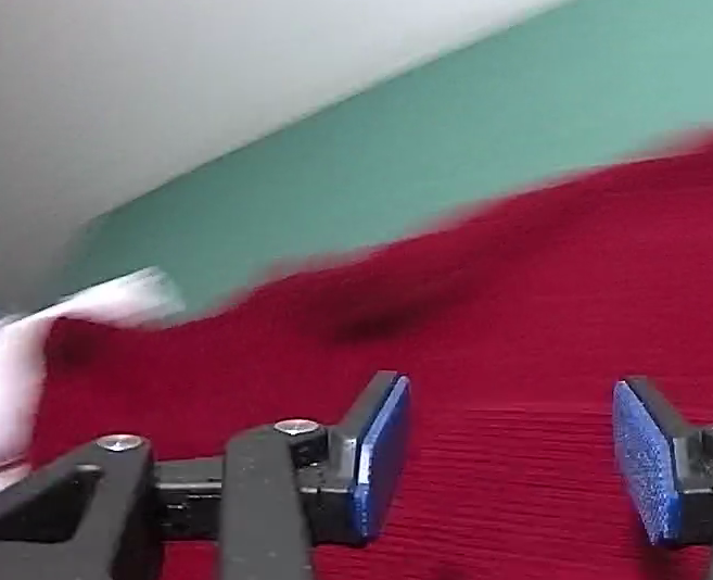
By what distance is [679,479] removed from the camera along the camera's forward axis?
90 mm

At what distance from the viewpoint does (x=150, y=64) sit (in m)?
0.595

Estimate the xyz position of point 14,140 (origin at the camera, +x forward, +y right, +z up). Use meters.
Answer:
(0.684, -0.315, 0.125)

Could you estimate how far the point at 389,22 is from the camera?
52.6cm

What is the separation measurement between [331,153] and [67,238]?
36.9cm

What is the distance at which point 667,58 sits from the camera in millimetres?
361

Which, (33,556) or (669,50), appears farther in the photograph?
(669,50)

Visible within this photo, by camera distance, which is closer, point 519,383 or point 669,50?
point 519,383

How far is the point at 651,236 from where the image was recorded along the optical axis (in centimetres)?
28.6

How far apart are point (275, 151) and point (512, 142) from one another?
219mm

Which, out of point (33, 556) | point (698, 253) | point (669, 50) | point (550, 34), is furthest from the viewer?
point (550, 34)

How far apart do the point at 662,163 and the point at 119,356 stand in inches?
11.71

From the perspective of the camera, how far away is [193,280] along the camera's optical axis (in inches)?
19.45

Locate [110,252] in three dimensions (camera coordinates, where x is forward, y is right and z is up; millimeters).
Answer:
(626, -197, 26)

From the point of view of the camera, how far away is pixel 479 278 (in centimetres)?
32.6

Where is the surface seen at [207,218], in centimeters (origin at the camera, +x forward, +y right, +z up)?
(55.0, -10.3, 4.7)

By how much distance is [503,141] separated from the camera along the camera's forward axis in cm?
39.7

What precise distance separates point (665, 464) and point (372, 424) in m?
0.039

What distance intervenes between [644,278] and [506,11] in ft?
0.938

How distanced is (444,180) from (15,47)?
41.4cm

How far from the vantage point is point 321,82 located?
57.3 centimetres

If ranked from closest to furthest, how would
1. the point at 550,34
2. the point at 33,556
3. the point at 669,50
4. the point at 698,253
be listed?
the point at 33,556, the point at 698,253, the point at 669,50, the point at 550,34
